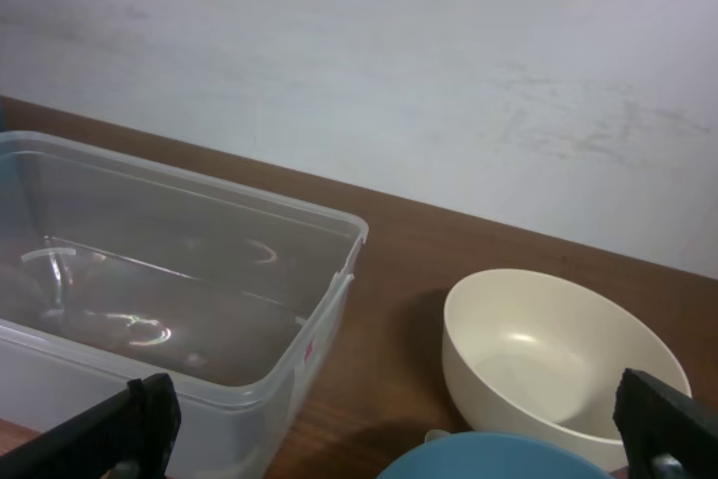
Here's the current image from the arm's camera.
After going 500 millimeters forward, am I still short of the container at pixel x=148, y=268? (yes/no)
no
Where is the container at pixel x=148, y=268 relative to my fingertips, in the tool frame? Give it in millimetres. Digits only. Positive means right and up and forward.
-219, -117, 273
